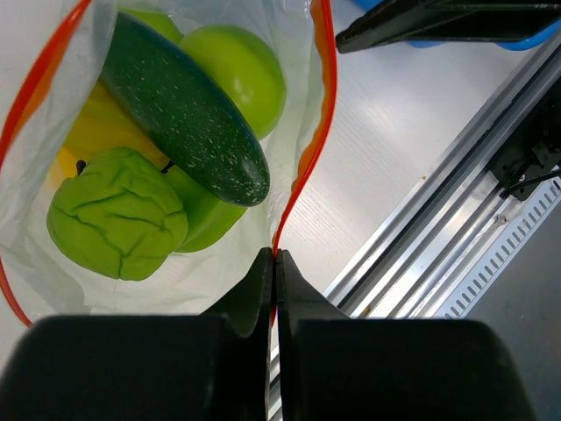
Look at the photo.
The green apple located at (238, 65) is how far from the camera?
It's 195 millimetres away.

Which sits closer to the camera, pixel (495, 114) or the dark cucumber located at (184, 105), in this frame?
The dark cucumber located at (184, 105) is closest.

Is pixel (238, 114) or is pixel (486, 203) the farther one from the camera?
Pixel (486, 203) is further away.

